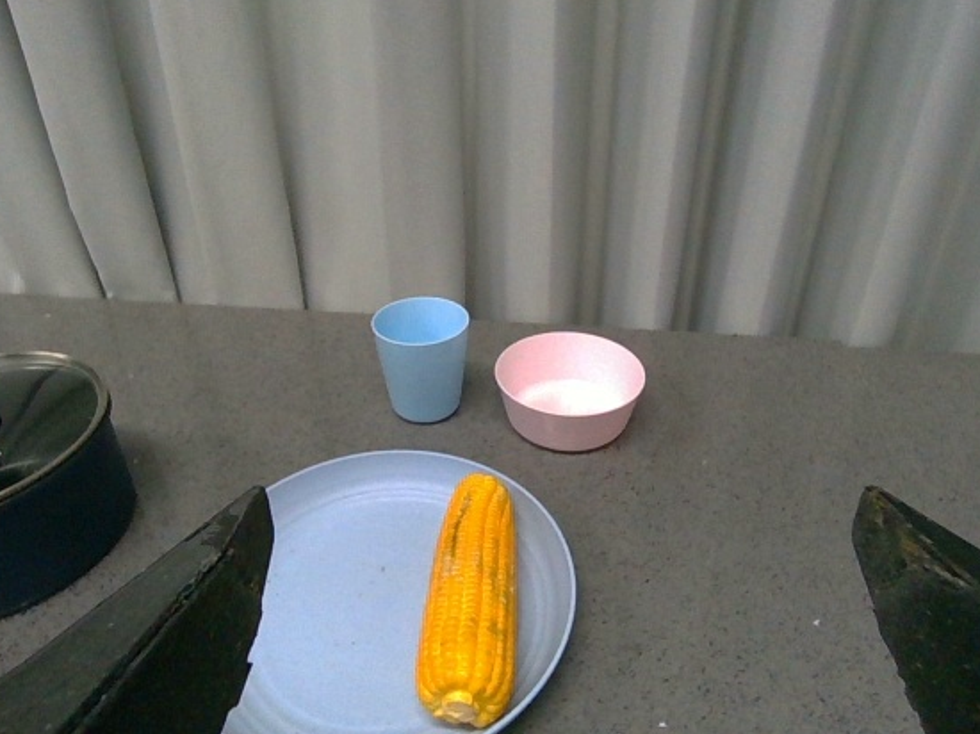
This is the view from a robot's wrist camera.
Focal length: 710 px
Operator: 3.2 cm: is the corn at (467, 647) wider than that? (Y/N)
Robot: Y
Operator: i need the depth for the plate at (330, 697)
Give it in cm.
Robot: 36.5 cm
